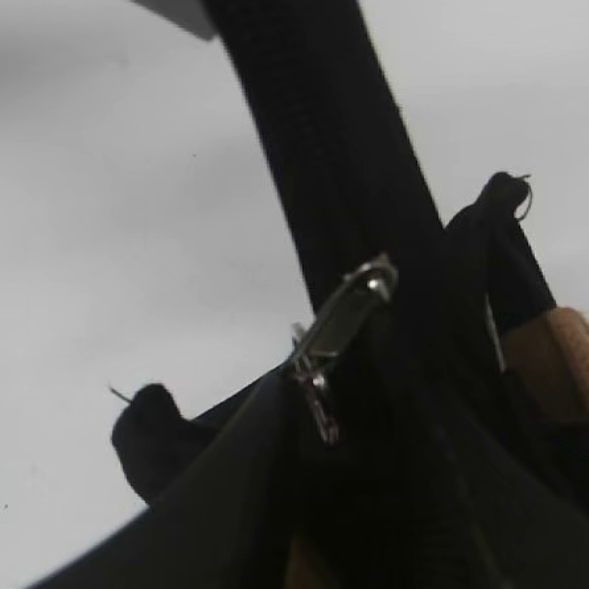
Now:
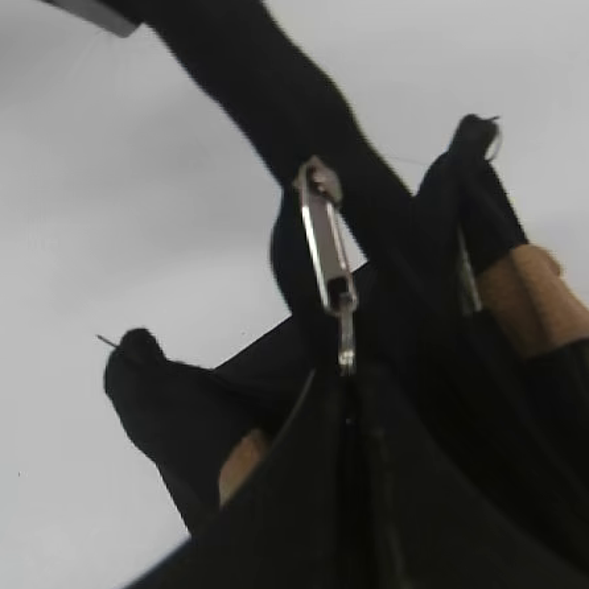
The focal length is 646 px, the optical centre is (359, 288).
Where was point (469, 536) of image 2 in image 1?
on the gripper
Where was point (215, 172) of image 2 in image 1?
[225, 200]
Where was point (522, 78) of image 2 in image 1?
[537, 122]
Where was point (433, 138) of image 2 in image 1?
[446, 177]
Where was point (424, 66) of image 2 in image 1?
[440, 105]
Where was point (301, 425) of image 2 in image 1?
on the gripper
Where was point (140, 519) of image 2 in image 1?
hidden
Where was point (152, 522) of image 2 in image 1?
hidden
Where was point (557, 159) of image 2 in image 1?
[570, 205]
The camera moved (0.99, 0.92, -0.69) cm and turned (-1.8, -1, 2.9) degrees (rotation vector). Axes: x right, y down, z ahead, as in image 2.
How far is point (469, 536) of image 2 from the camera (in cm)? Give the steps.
In image 1: it moves with the camera, so can't triangulate
Depth ≈ 7.0 cm
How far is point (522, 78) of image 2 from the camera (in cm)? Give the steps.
In image 1: (537, 122)
Lens distortion: small
Without the rotation = (537, 122) rotated by (1.8, 1, -2.9) degrees = (542, 90)
Disparity in x = 542 - 522 = 20 px
Pixels from centre = 542 - 359 = 183 px
Depth = (focal length × move right - pixels from centre × move ahead) / disparity = (646 × 0.99 - 183 × (-0.69)) / 20 = (639.54 - (-126.27)) / 20 = 765.81 / 20 = 38.3 cm
